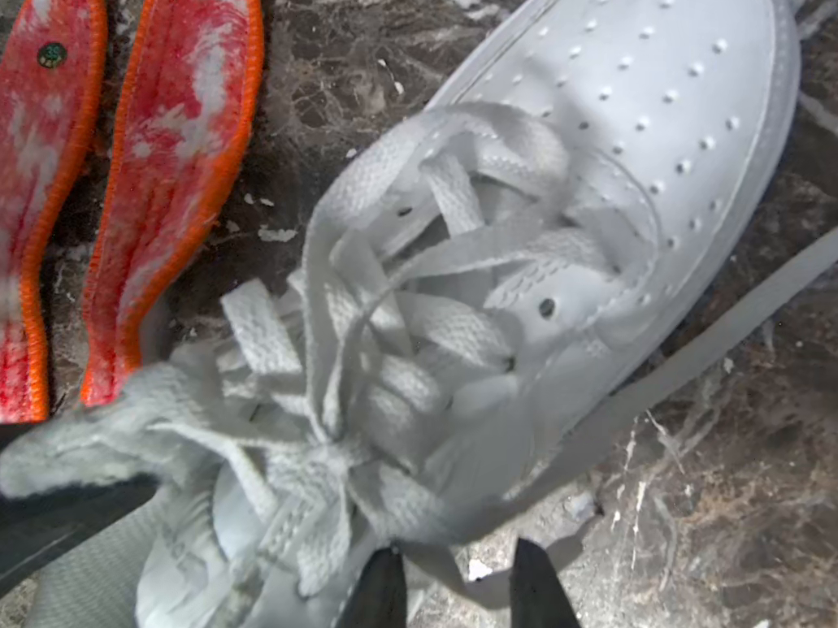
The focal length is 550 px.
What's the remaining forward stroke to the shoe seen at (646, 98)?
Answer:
7.1cm
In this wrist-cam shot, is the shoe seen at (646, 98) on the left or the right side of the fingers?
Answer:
Right
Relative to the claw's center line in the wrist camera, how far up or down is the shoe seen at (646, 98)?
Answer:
6.2cm up
